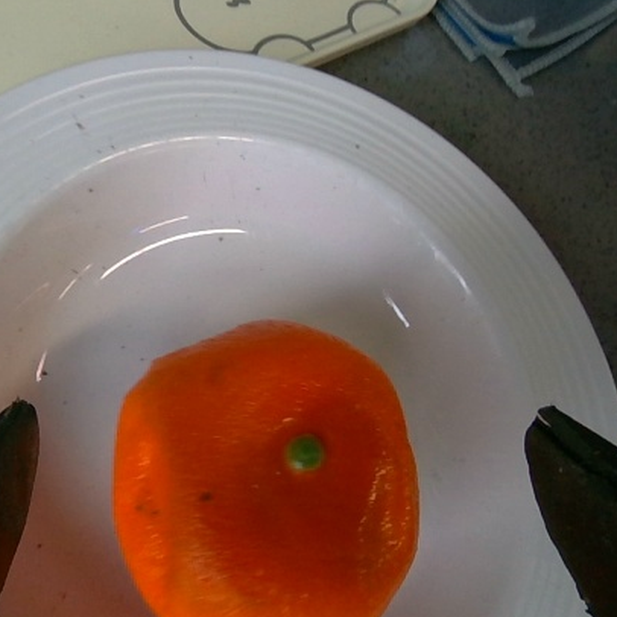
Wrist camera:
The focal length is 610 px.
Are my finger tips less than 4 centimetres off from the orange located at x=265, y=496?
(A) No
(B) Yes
B
